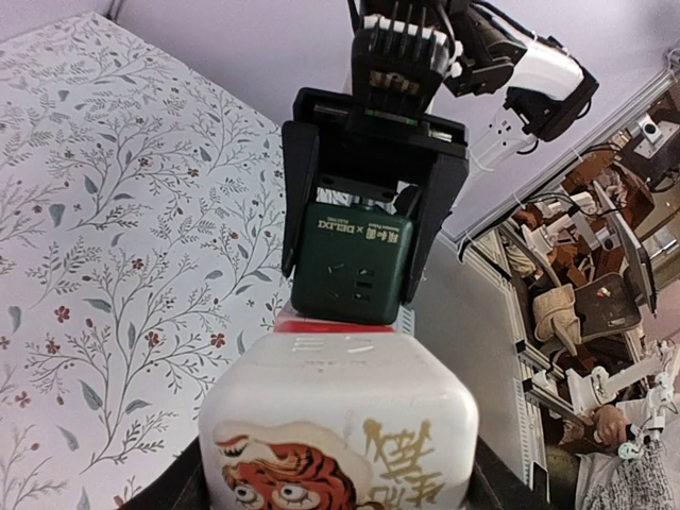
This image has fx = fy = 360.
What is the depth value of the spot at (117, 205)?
14.9in

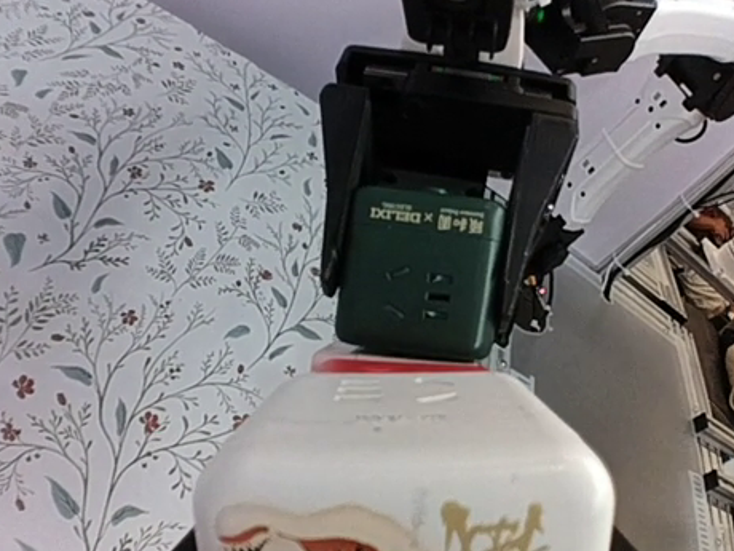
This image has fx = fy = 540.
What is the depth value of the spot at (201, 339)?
17.1in

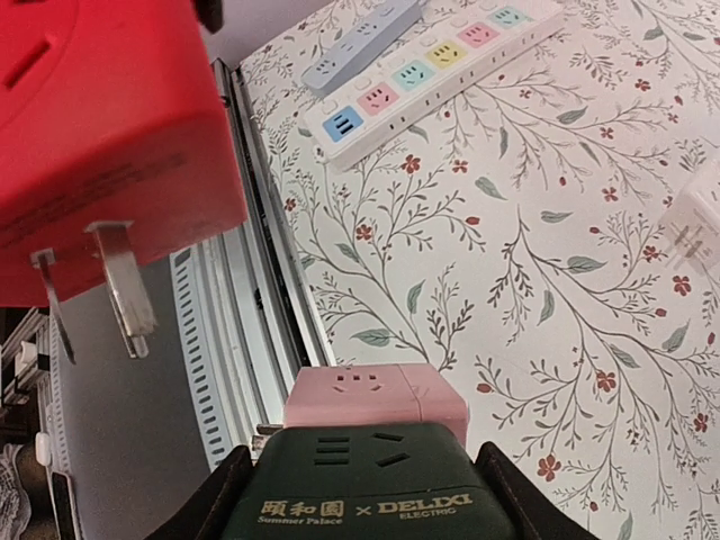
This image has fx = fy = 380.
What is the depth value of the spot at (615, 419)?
8.5in

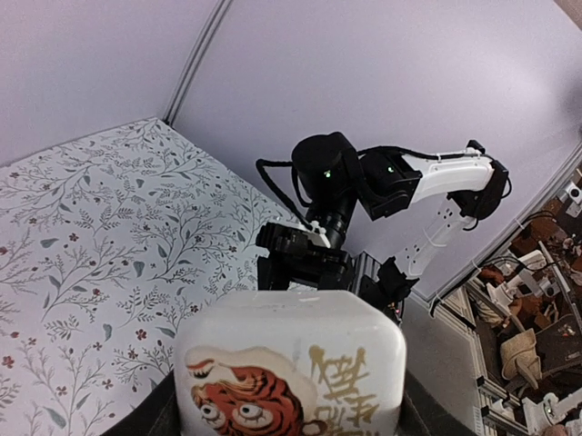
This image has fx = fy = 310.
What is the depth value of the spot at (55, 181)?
18.8in

